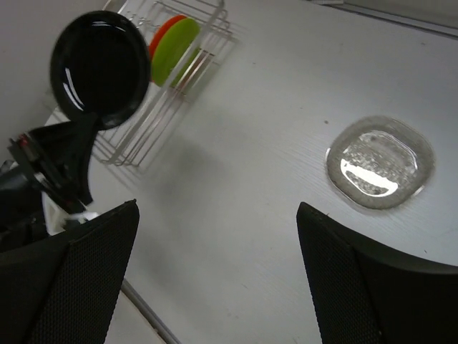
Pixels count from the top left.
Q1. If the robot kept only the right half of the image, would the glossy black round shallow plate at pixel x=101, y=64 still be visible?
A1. no

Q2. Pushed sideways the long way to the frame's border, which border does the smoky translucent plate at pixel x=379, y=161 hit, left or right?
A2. left

